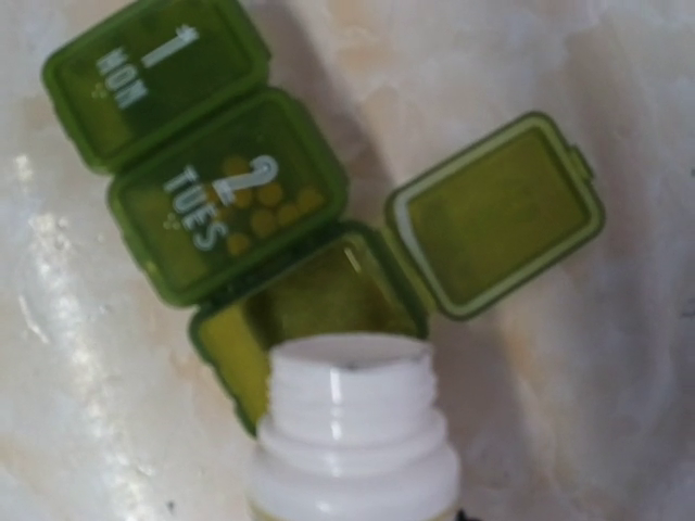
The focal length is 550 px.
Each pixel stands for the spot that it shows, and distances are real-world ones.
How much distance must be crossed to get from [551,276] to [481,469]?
49mm

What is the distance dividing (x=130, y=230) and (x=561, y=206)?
84 millimetres

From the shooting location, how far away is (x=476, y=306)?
0.106 m

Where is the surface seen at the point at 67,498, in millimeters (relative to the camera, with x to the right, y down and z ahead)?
(-66, 58, 120)

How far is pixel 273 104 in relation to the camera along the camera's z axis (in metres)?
0.100

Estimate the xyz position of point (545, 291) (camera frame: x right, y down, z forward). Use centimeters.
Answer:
(4.8, 0.7, 12.7)

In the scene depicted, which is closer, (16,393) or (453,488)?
(453,488)

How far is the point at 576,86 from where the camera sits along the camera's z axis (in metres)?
0.128

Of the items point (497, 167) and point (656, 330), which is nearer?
point (497, 167)

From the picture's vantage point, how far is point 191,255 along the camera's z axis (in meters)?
0.099

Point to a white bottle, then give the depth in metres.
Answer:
(353, 433), 0.073 metres

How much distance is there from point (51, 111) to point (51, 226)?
28 mm

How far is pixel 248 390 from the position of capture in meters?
0.102

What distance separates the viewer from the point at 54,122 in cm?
12.1

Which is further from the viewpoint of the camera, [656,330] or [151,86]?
[656,330]

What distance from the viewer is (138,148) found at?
9.9cm

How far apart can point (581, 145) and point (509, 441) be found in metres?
0.073

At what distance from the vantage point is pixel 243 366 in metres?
0.102
